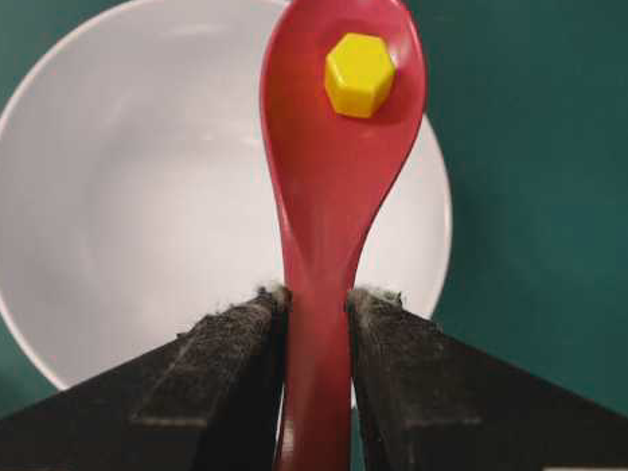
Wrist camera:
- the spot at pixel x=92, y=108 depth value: 31.3 cm
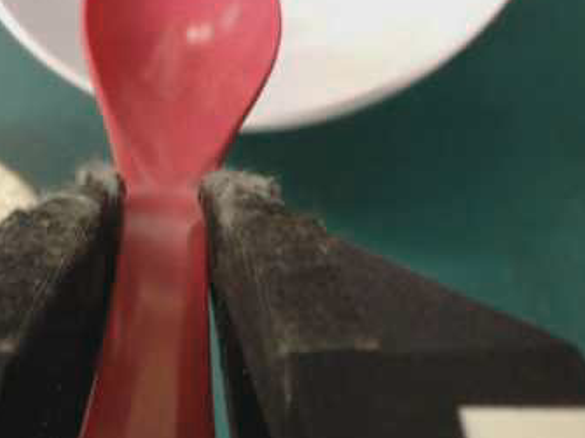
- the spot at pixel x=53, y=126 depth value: 34.7 cm
